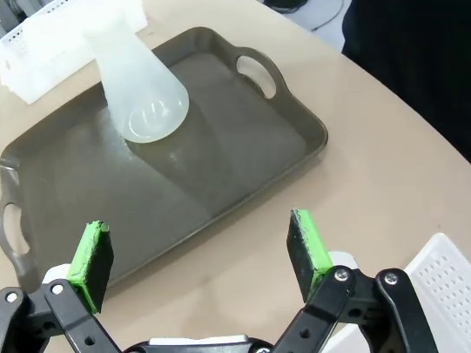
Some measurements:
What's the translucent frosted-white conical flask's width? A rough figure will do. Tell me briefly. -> Looks like 7 cm.
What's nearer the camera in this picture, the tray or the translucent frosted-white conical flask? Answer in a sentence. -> It's the translucent frosted-white conical flask.
